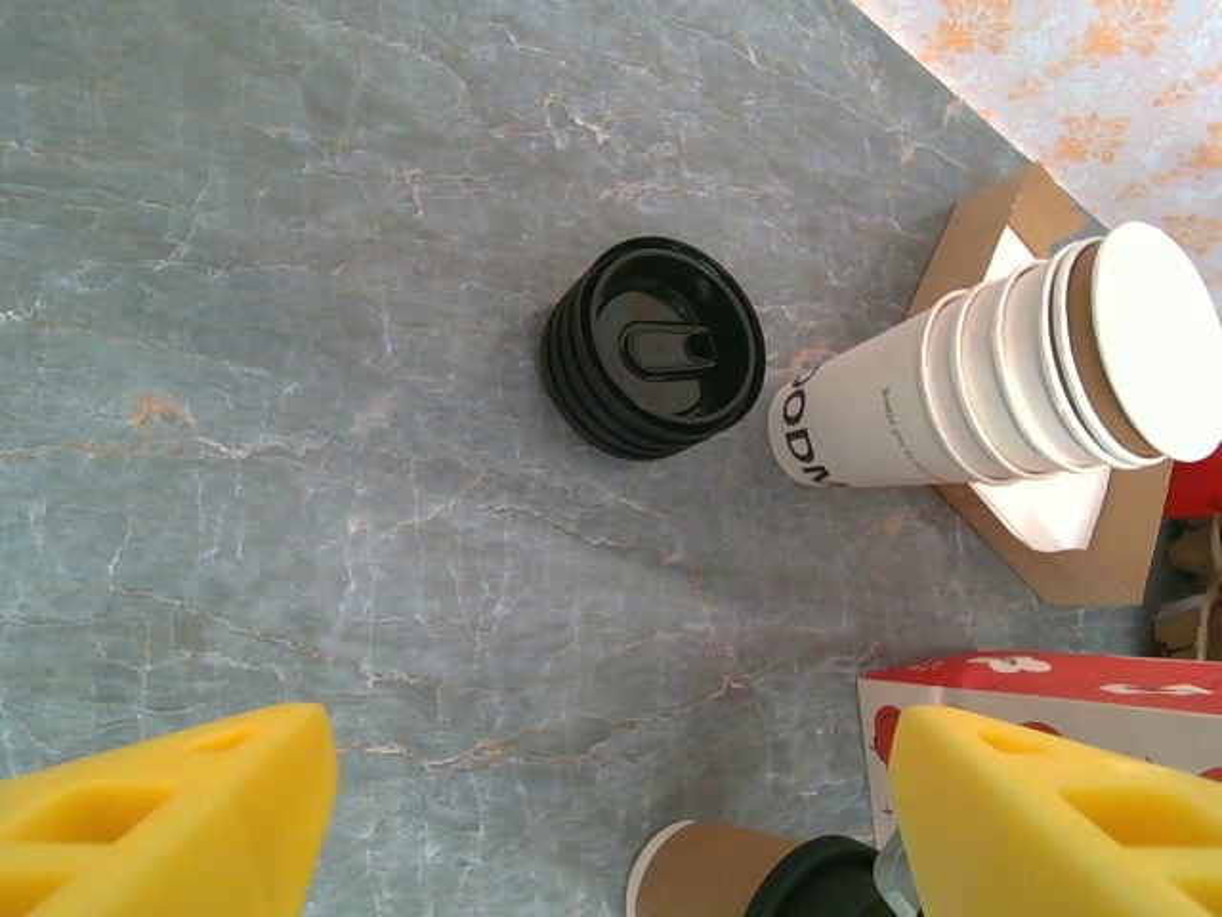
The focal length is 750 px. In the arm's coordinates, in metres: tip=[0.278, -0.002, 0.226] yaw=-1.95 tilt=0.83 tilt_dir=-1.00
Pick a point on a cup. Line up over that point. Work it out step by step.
Cup: pixel (850, 421)
Going straight down, the gripper lands at: (304, 656)
Gap right in the picture ≈ 0.222 m
Gap up in the picture ≈ 0.100 m
Picture right, in the arm's axes = (cos(yaw), sin(yaw)) = (cos(-1.95), sin(-1.95)) = (-0.370, -0.929)
Picture up, in the arm's axes = (-sin(yaw), cos(yaw)) = (0.929, -0.370)
Move = gap right × picture right + gap up × picture up = 0.222 × (-0.370, -0.929) + 0.100 × (0.929, -0.370) = (0.011, -0.243) m
Goal = tip + move = (0.278, -0.002) + (0.011, -0.243) = (0.289, -0.245) m
Distance to move = √(0.011² + (-0.243)²) = 0.243 m
Already lined up (within 0.02 m)? 0.243 ≥ 0.02, so no
